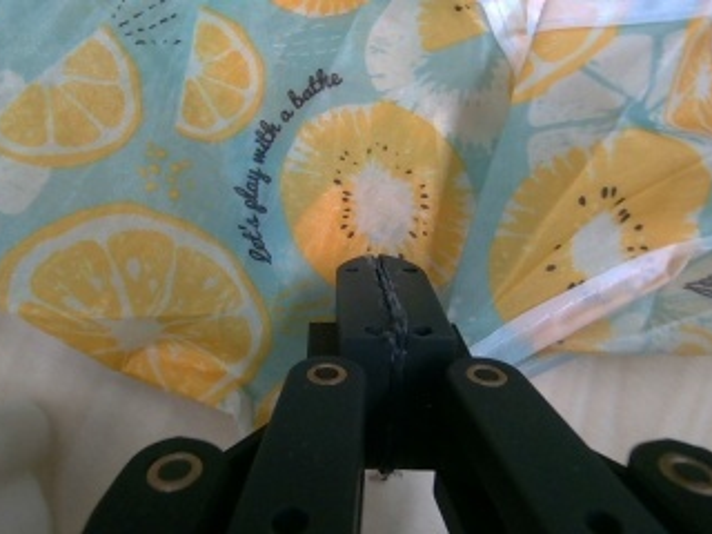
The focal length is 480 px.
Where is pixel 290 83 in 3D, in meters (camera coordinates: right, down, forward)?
(-0.014, -0.038, 0.100)

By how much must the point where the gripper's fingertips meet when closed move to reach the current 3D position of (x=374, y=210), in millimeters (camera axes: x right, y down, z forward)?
(-1, -19, -15)

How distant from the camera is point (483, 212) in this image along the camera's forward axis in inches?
3.99

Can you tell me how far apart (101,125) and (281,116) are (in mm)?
35

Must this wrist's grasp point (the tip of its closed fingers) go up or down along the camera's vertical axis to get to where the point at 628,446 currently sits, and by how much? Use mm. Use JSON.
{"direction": "down", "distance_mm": 34}

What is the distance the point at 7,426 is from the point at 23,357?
0.060 ft

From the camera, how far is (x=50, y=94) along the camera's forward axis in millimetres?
91

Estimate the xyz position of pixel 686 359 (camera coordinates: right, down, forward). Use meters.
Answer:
(0.082, 0.023, 0.123)

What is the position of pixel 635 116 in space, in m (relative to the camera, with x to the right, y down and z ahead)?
(0.063, -0.034, 0.112)

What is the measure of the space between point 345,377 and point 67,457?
0.07m

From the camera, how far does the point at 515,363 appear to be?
9.6cm

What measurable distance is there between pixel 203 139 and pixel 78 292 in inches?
1.49

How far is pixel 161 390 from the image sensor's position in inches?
3.58

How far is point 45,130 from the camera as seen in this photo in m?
0.09

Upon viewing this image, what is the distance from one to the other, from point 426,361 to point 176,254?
2.01 inches

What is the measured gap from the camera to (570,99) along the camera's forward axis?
11.2cm

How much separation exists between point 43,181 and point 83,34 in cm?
3.1

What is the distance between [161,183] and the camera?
3.68 inches

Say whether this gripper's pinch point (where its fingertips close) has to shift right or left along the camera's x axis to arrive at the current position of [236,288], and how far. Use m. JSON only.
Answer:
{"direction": "left", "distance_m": 0.027}

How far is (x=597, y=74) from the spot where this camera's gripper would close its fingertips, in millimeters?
73

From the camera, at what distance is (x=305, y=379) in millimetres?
71

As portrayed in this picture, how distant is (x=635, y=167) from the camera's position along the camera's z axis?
0.349 ft
